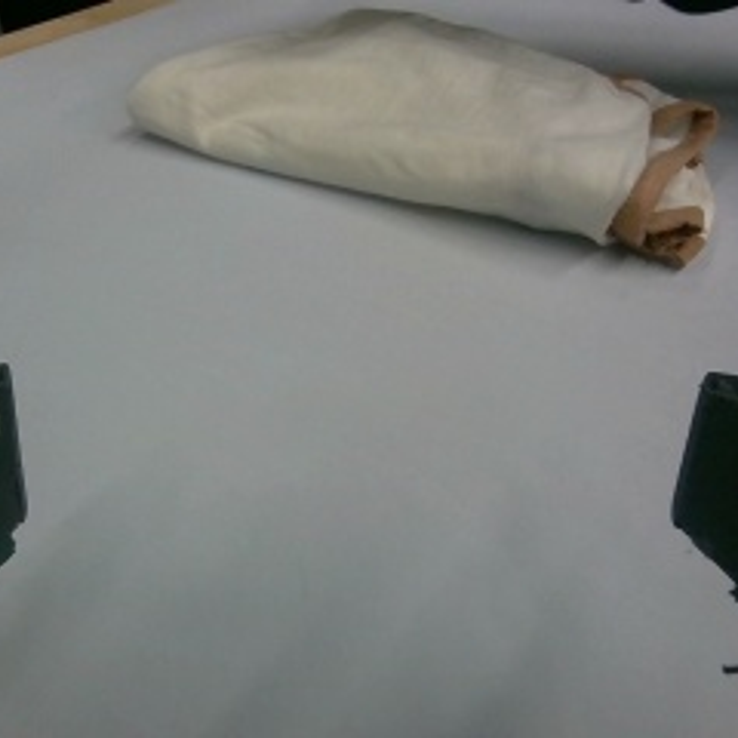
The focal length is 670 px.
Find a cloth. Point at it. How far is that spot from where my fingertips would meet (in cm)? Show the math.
Where the fingertips would meet: pixel (342, 414), depth ~ 11.4 cm
Cloth: pixel (419, 118), depth ~ 25.1 cm
Forward = object depth - fingertip depth = 25.1 - 11.4 = 13.7 cm
Right of the fingertips ~ 4.1 cm
Down from the fingertips ~ -10.2 cm
Total distance = sqrt(forward**2 + right**2 + down**2) = sqrt(13.7**2 + 4.1**2 + (-10.2)**2) = 17.6 cm
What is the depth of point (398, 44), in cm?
28.4
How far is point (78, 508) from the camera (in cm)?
15.9
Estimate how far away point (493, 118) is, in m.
0.242
